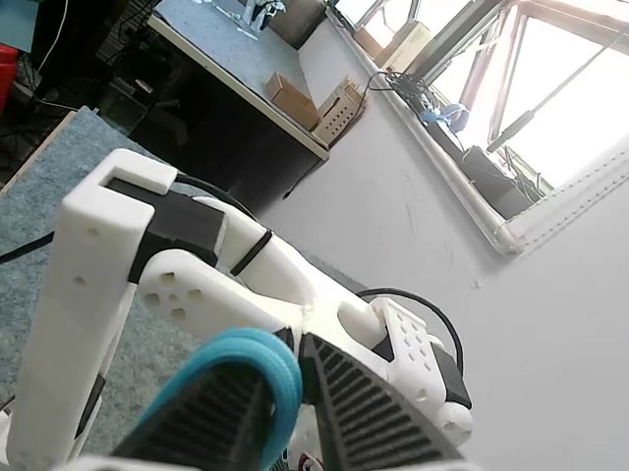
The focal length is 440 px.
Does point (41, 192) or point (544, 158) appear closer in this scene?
point (41, 192)

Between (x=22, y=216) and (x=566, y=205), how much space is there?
277 millimetres

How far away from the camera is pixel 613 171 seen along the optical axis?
242mm

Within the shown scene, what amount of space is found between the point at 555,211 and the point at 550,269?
1.25 inches

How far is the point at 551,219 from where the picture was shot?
0.242 metres

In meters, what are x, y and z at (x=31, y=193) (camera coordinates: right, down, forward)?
(-0.137, -0.020, 0.209)

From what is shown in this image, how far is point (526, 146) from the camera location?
28.1 cm

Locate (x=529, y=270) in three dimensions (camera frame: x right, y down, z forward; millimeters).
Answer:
(114, 19, 248)

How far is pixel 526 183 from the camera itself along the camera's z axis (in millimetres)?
256

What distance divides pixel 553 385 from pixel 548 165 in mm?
132

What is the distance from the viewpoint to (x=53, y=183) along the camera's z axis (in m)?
0.212

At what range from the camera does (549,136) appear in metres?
0.286

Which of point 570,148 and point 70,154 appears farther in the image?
point 570,148

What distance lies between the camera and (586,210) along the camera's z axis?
0.786 ft

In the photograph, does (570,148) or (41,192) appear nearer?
(41,192)

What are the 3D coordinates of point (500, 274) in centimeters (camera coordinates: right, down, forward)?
(10.3, 2.2, 26.0)

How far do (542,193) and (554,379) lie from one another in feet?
0.334

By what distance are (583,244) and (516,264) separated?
0.117 ft

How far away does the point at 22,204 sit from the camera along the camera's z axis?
0.684 ft

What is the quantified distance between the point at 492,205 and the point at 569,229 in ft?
0.134

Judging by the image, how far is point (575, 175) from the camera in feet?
0.824
